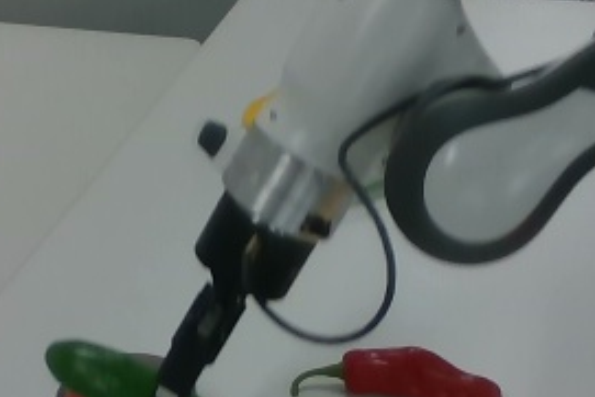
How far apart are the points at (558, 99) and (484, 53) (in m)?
0.11
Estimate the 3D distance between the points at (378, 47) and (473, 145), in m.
0.11
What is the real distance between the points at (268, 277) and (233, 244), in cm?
3.3
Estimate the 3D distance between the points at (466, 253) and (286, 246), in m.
0.14
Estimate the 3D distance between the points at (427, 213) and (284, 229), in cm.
13.4
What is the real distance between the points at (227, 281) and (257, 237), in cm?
4.0
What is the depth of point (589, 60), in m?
0.76
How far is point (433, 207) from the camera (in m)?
0.78
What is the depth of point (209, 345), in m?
0.89
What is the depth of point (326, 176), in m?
0.87
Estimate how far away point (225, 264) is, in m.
0.90
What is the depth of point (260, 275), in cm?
90.4
